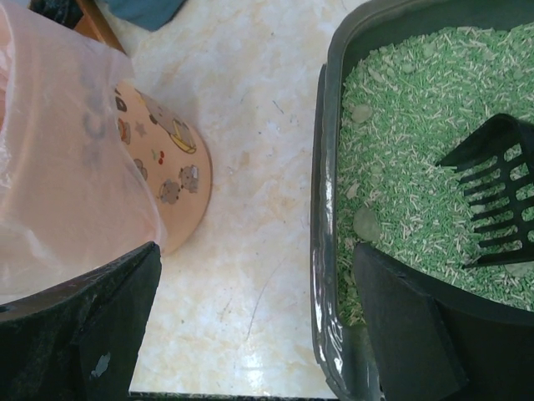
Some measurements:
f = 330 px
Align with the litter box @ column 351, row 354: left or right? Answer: Right
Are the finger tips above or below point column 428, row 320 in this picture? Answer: Above
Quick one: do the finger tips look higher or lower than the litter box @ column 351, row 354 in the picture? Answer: Higher
